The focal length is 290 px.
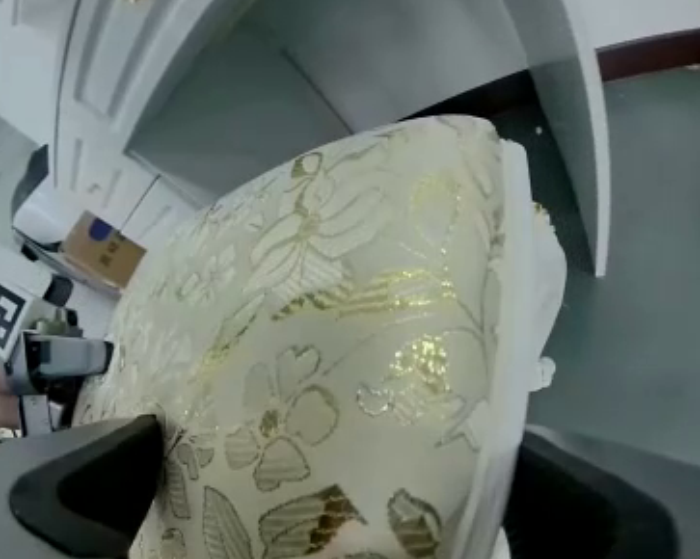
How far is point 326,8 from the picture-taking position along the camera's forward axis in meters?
0.444

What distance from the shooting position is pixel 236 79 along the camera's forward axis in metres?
0.432

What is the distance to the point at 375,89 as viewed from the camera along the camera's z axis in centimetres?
57.8

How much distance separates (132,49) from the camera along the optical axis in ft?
0.793

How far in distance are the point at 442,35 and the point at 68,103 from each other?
65.6 centimetres

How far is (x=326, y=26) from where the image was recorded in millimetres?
474

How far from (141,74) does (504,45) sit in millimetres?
622

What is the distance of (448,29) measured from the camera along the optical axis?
1.462 ft

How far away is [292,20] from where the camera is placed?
1.512 ft

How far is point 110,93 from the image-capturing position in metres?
0.277

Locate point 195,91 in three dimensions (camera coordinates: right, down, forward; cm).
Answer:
(-24.1, -30.4, 37.8)

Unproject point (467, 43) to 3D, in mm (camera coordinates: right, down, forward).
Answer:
(240, -455, 461)

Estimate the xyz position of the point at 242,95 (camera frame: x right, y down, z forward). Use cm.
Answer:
(-18.6, -33.1, 44.4)

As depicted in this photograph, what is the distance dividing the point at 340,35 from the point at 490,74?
319mm

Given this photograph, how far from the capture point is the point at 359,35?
1.603 feet
